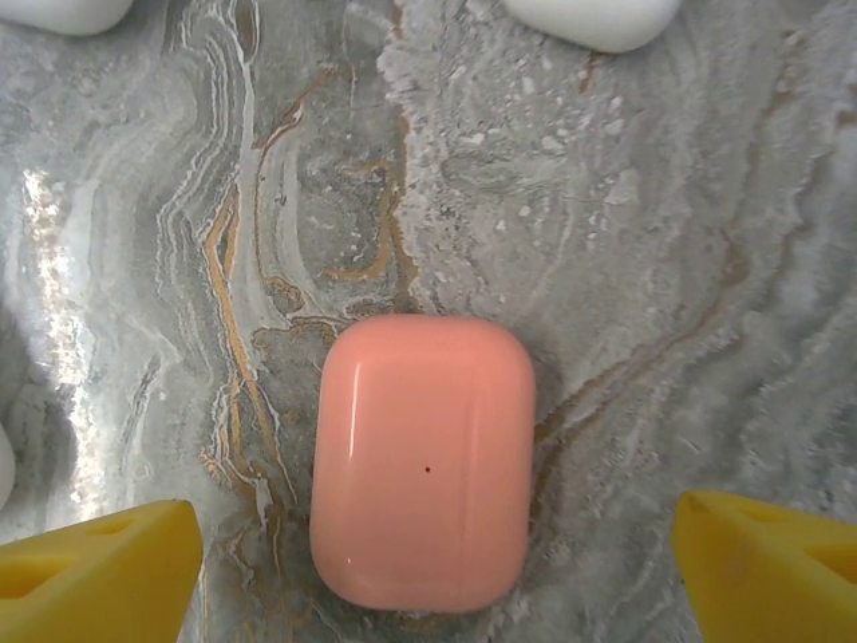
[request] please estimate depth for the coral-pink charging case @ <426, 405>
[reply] Approximately 0.101 m.
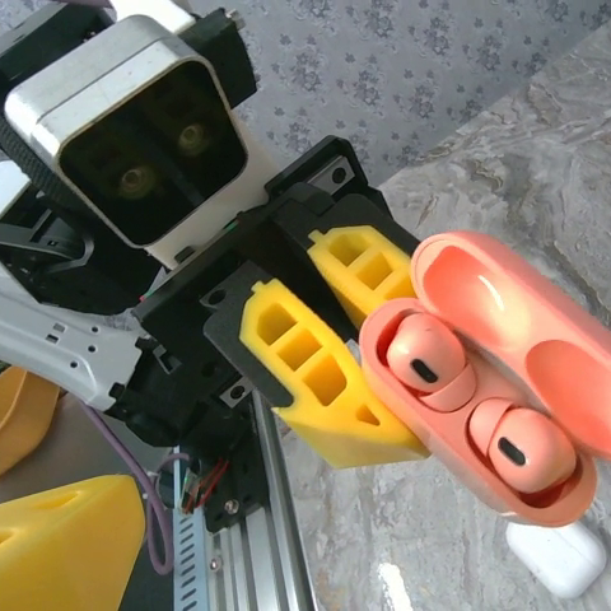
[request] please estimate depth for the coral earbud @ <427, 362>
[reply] Approximately 0.104 m.
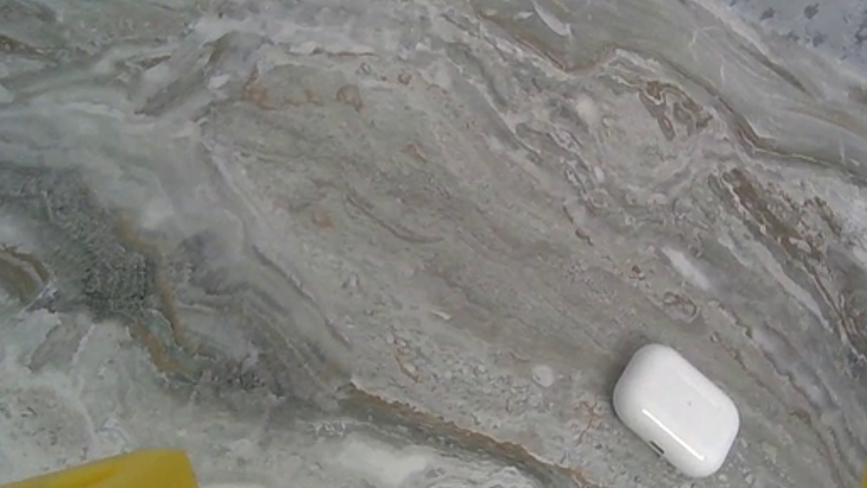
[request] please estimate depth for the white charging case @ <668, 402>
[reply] Approximately 0.297 m.
